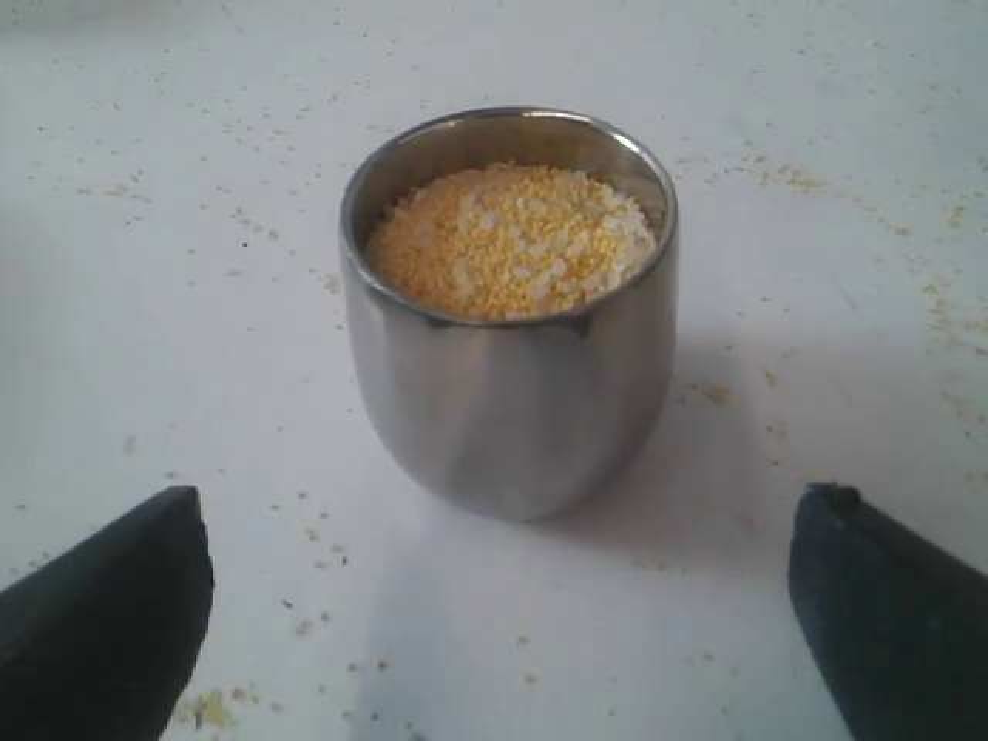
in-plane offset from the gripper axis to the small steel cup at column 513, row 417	Right: 0.1 inches, then up: 0.3 inches
